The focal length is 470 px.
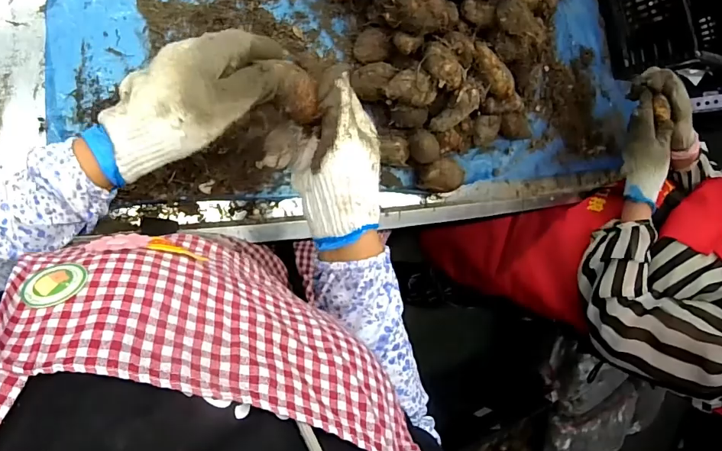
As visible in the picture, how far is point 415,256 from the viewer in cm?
121.0

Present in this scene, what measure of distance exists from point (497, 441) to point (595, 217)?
0.984m

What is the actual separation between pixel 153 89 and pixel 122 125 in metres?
0.032

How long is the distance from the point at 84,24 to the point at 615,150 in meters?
0.909

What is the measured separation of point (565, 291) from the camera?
71.9 cm

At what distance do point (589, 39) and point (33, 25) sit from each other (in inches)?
36.36

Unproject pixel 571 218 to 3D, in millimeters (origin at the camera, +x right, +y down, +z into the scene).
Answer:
(360, -4, 737)

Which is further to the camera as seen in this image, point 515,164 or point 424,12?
point 515,164

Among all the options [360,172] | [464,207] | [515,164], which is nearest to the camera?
[360,172]

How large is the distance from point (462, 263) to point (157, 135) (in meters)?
0.798

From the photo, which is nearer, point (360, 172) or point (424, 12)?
point (360, 172)

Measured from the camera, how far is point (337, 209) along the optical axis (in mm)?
361

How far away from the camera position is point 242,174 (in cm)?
48.2

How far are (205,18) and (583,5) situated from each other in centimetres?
73.3

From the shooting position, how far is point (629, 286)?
58.3 cm

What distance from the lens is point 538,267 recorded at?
781 mm

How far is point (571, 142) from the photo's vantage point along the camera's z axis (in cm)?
75.3

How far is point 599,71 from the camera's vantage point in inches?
32.00

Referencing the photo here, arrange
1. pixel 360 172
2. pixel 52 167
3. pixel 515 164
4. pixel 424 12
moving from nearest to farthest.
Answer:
pixel 52 167, pixel 360 172, pixel 424 12, pixel 515 164

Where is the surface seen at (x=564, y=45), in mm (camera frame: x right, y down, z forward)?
(391, -300, 756)

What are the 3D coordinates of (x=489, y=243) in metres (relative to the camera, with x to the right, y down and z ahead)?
(0.253, 0.038, 0.898)

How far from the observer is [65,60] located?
400 millimetres

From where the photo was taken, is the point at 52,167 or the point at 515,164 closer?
the point at 52,167
